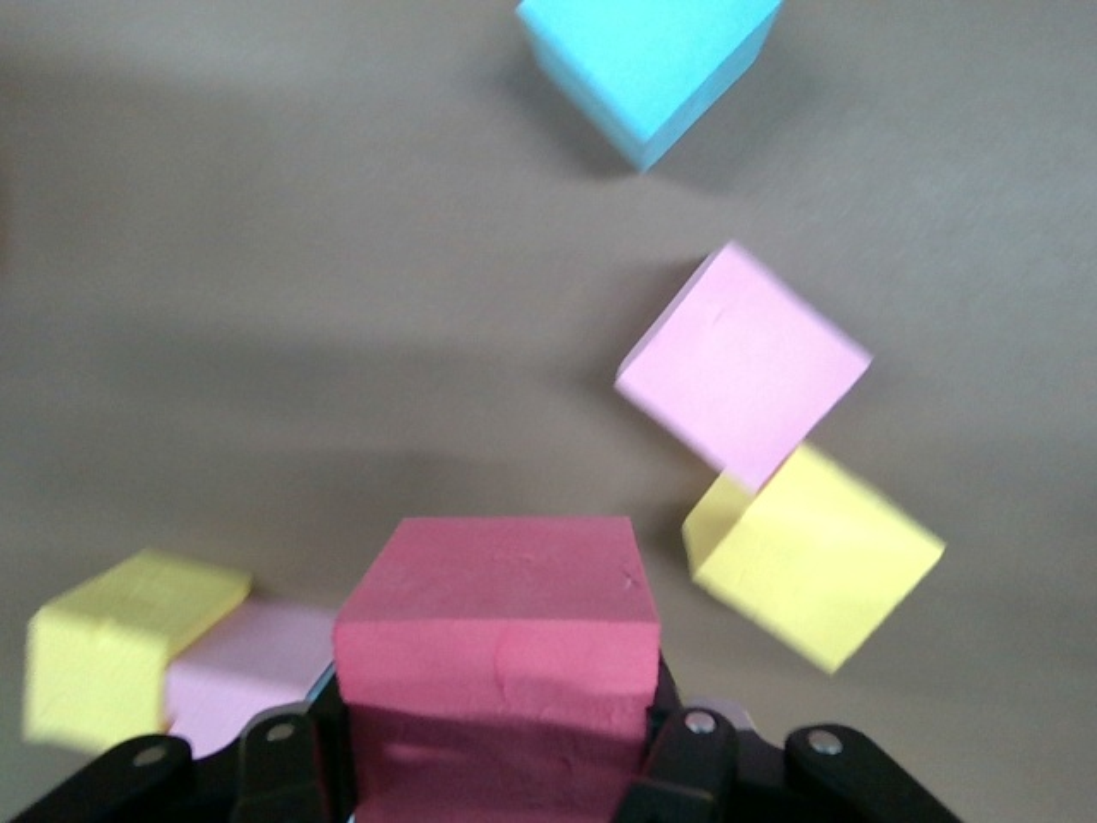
If each object's y is its pixel distance from the top edge of the image, which is farther from zero, the pale pink block at (741, 367) or the yellow block at (105, 642)? Answer: the yellow block
When handing tools across in bottom-to-top image order, which of the yellow block at (105, 642) or the cyan block at (645, 64) passes over first? Answer: the yellow block
If every pixel's y were replaced by height minus y, which side would the yellow block at (105, 642) land on, left or right? Answer: left
If one arm comes in from the left edge of the photo and another from the right, which arm is farther from the pale pink block at (741, 367), right or left? Answer: left
If this picture were projected onto a translucent screen, which side would the yellow block at (105, 642) be on for someone watching from behind it: right or left? Answer: right
